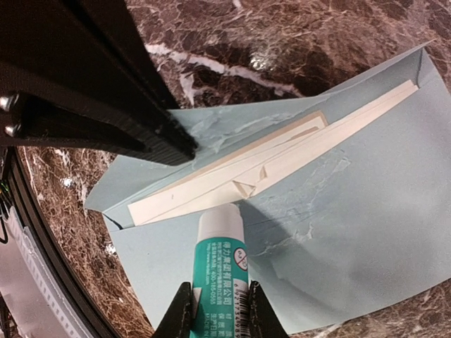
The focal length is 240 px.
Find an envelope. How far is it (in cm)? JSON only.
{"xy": [348, 237], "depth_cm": 9.7}
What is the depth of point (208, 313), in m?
0.069
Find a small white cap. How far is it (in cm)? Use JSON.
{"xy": [221, 221], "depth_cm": 10.3}
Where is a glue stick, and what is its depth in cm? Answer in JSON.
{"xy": [220, 279], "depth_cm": 8.2}
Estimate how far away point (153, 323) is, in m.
0.151
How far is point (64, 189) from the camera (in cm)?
18.7
